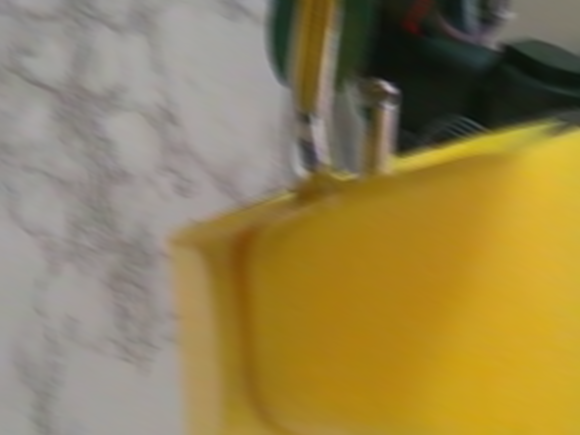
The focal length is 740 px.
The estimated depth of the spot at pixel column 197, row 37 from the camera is 34 centimetres.
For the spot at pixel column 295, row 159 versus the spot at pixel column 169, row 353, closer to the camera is the spot at pixel column 295, row 159.
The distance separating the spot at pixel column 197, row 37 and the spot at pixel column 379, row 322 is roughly 30 centimetres.
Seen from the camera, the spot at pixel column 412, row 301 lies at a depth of 6 centimetres.
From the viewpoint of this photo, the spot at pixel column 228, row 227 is 6 centimetres away.
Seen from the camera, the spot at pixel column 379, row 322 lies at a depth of 5 centimetres.
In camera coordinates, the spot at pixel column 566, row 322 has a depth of 6 centimetres.
